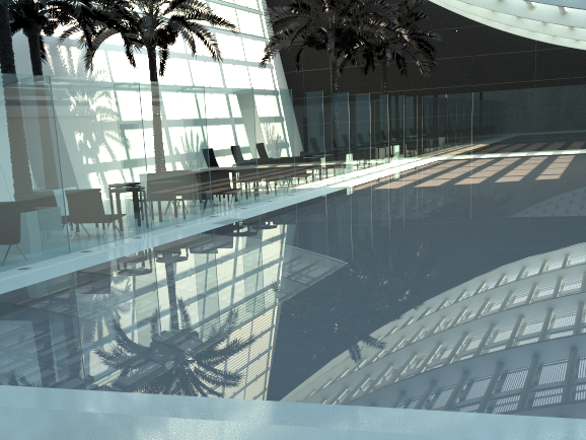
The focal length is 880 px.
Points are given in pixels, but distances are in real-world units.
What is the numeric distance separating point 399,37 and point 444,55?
4228 mm

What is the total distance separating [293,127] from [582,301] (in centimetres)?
1658

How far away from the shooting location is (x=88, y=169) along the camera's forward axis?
48.2ft

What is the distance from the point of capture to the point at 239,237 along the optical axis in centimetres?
1527

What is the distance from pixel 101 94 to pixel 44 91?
5.53ft

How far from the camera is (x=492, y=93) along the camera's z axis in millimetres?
40721

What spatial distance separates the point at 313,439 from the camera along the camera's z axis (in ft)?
16.0

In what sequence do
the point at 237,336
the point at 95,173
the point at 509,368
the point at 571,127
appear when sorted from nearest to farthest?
the point at 509,368
the point at 237,336
the point at 95,173
the point at 571,127

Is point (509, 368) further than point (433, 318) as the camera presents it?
No

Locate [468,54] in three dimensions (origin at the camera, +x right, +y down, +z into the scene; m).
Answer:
(7.75, -7.12, 42.18)

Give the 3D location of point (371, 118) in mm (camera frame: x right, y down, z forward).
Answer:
(2731, -3461, 32767)

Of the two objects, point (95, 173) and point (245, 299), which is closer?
point (245, 299)

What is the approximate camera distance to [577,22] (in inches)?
1128

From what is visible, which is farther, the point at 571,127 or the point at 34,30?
the point at 571,127

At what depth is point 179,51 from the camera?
34.2m

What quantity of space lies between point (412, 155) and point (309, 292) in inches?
1200

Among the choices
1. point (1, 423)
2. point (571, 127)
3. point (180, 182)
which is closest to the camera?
point (1, 423)

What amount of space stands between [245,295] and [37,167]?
5073 mm

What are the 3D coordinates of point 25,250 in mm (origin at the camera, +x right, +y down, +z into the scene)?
(-3904, 434, 12916)

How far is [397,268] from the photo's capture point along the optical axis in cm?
1113

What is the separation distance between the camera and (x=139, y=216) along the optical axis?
53.3 ft

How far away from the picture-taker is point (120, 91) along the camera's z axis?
15781 mm

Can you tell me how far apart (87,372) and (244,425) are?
206cm
